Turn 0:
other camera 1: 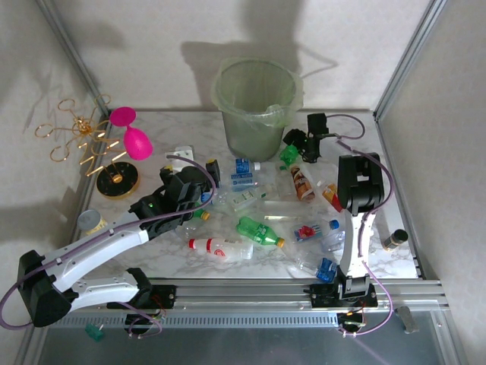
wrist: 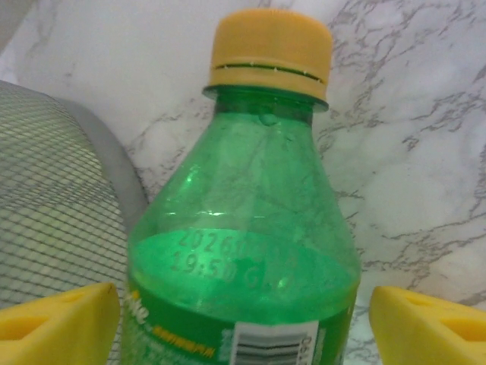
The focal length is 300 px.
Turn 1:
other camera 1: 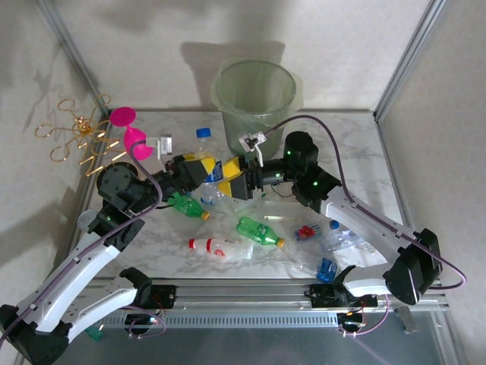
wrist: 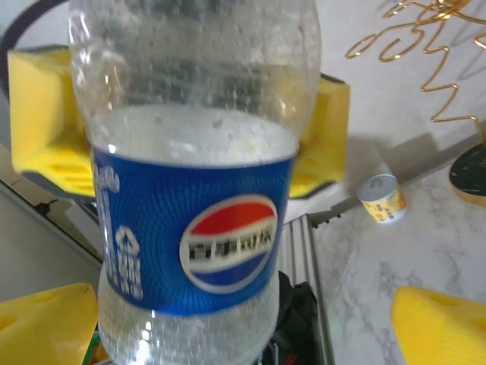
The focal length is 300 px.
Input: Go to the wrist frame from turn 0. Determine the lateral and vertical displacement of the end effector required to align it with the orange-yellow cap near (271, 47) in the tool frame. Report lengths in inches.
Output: Right: 0 inches; up: 3 inches
